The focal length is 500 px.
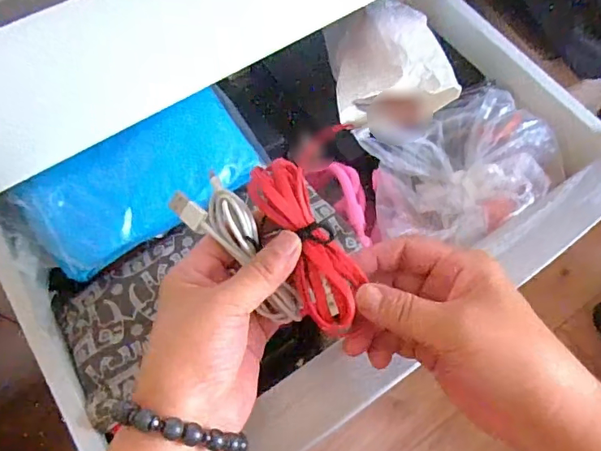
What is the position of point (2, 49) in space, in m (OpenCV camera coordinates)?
(-0.230, -0.135, 0.387)

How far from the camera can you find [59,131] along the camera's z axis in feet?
1.495

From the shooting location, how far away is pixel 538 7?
0.547m

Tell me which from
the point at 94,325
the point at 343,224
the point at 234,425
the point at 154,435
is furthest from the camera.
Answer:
the point at 343,224

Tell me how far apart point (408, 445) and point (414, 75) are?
1.774ft

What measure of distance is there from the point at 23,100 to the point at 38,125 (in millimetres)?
26

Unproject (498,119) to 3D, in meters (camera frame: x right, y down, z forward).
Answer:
(0.187, -0.100, 0.475)

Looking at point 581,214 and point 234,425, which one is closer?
point 234,425

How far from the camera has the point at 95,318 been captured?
401mm

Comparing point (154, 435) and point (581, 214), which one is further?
point (581, 214)

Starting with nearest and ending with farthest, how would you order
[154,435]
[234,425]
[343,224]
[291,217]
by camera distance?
1. [154,435]
2. [234,425]
3. [291,217]
4. [343,224]

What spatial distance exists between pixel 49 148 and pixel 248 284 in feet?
0.963

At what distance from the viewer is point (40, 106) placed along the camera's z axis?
0.433 meters

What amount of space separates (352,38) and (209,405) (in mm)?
400

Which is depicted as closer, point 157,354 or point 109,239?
point 157,354

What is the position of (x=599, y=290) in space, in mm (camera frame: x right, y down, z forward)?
(505, 110, 849)

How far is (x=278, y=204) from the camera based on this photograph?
0.275 m

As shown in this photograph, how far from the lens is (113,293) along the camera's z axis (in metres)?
0.411

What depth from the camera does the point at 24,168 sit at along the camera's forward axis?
0.441 metres

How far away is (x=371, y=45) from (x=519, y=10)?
0.650ft

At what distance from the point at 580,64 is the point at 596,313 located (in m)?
0.444

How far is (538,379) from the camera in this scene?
0.237 meters

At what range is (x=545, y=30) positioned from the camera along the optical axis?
0.552m
